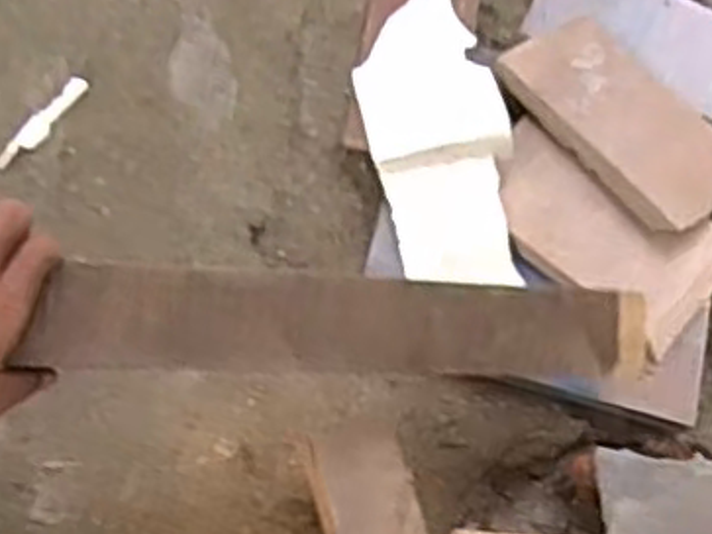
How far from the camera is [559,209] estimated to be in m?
0.865

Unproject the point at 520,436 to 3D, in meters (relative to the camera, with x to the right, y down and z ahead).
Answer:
(0.116, 0.121, 0.836)

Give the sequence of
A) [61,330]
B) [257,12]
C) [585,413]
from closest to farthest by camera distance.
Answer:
[61,330] < [585,413] < [257,12]

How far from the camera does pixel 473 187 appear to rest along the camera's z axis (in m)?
0.857

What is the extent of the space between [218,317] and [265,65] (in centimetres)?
36.8

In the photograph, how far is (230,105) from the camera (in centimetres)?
91.6

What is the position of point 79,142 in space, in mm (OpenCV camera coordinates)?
(-214, -96, 889)

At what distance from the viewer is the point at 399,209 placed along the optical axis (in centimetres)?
85.2

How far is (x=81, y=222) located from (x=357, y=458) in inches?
11.41

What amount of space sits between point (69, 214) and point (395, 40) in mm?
287

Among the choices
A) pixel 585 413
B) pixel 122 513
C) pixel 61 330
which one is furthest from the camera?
pixel 585 413

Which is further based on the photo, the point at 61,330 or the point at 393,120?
the point at 393,120

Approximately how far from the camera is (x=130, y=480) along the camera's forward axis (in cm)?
77.5

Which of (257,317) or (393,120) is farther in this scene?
(393,120)

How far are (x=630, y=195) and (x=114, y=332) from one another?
1.392ft

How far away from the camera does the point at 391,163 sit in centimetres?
85.8

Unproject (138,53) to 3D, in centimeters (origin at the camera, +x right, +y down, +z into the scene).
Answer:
(-17.5, -17.1, 92.8)

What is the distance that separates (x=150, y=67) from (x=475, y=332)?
0.378 m

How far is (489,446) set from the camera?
0.830 m

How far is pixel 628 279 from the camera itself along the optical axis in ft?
2.789

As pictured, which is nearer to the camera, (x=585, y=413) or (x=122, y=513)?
(x=122, y=513)

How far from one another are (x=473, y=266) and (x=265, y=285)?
238 millimetres

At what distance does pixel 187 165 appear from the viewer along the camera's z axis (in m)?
0.889
